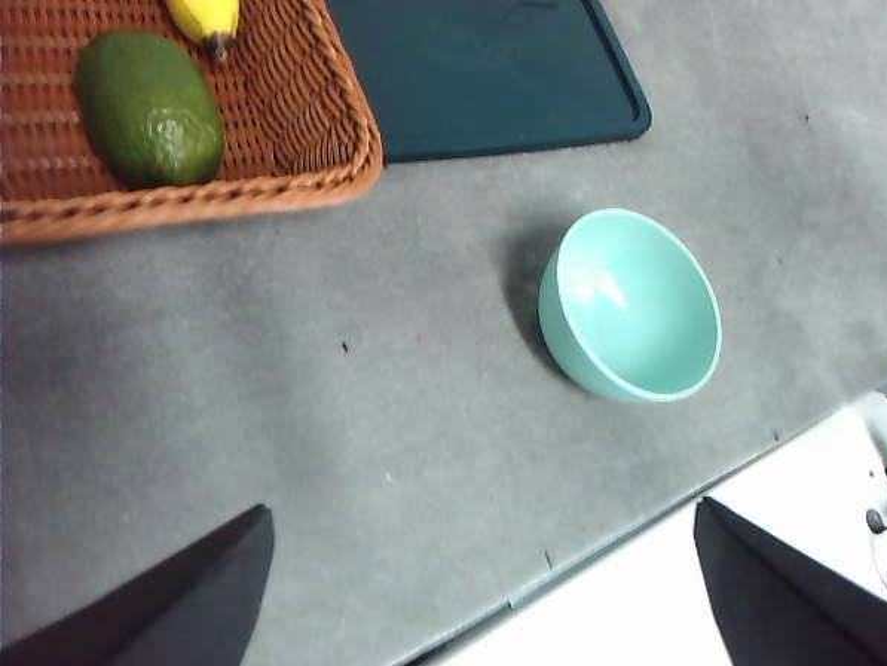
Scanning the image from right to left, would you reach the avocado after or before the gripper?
After

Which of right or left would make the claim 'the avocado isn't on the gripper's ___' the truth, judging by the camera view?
Right

